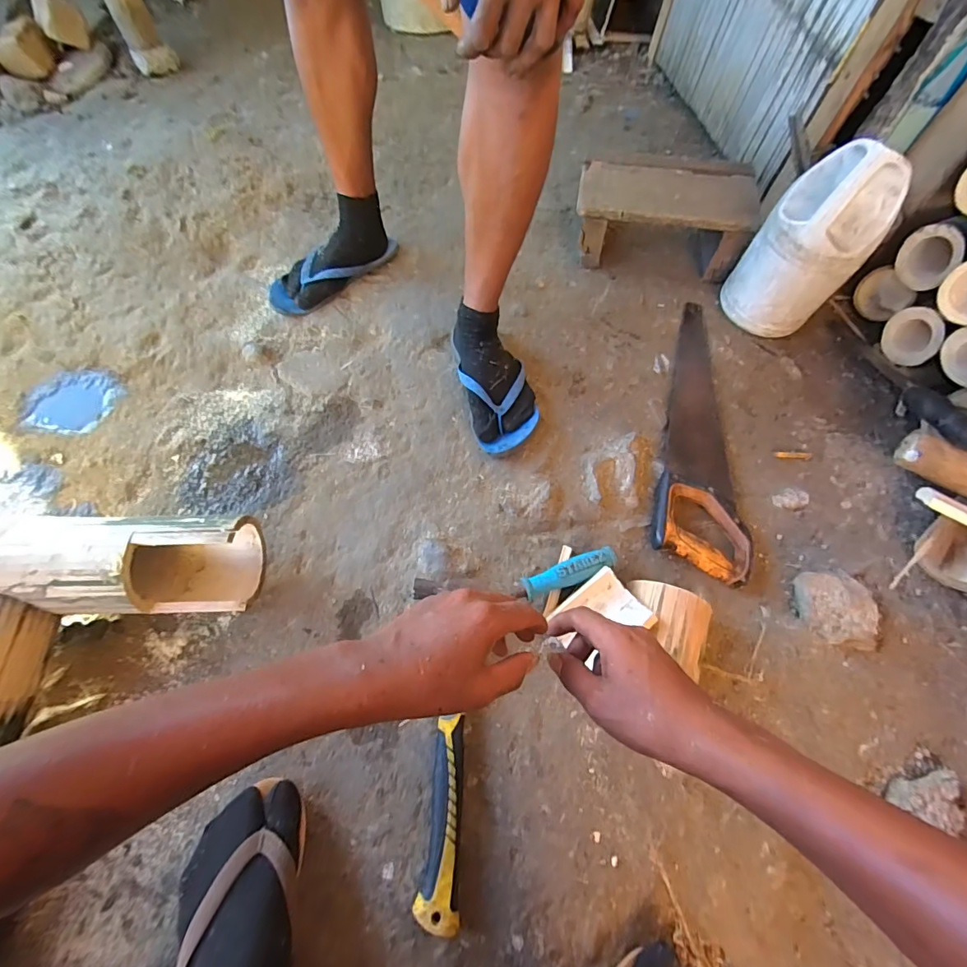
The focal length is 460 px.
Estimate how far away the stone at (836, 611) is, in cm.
57.3
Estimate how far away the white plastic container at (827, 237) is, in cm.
71.9
